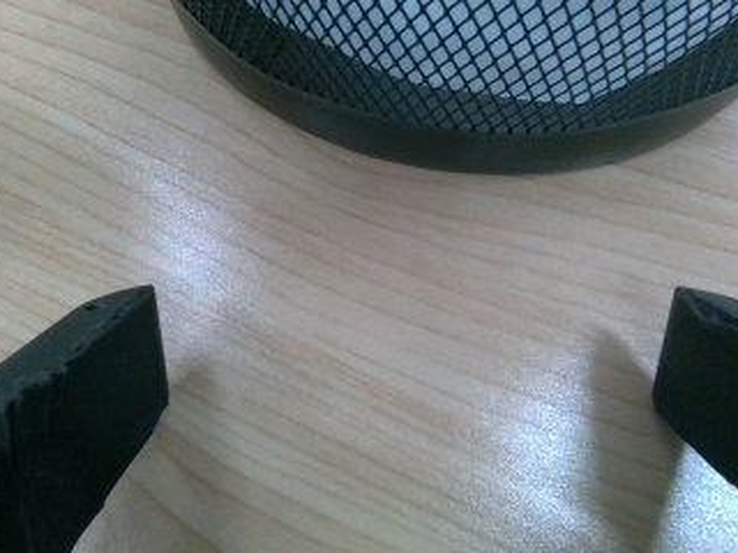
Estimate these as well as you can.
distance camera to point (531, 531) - 4.1 inches
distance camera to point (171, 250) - 5.2 inches
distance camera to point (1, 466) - 2.1 inches
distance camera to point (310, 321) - 4.9 inches
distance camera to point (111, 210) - 5.4 inches
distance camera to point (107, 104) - 6.0 inches
